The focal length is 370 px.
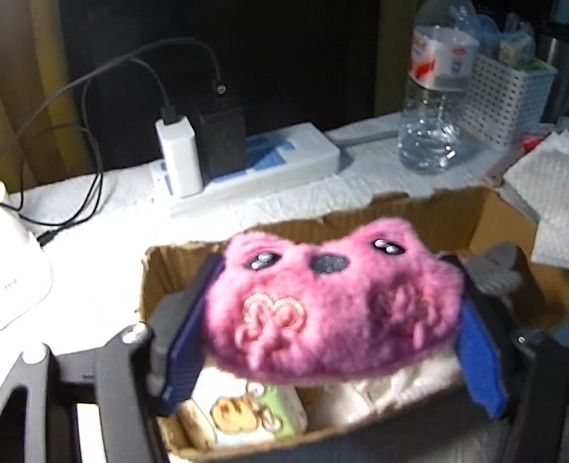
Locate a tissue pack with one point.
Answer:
[250, 419]

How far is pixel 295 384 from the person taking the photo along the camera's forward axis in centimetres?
9.4

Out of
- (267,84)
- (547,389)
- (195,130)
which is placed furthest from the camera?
(267,84)

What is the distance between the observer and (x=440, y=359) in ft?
0.663

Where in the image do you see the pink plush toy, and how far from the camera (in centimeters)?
[332,309], 8.9 centimeters

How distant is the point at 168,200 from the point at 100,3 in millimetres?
474

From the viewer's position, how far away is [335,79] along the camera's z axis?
986 mm

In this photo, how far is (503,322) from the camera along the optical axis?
0.080 meters

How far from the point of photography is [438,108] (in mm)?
328

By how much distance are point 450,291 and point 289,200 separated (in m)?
0.269

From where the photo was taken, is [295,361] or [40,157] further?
[40,157]

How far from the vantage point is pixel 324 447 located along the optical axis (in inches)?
7.80

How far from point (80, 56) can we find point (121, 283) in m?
0.504

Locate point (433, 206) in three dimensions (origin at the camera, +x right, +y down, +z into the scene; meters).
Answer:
(0.110, -0.016, 0.260)

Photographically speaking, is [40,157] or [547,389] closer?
[547,389]

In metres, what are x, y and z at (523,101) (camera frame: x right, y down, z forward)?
(0.293, -0.151, 0.366)

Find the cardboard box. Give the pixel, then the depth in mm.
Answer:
[500, 219], 260 mm

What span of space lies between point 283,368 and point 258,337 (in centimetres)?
1.0

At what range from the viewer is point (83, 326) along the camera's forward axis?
25.0cm

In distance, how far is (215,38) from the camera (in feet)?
2.340
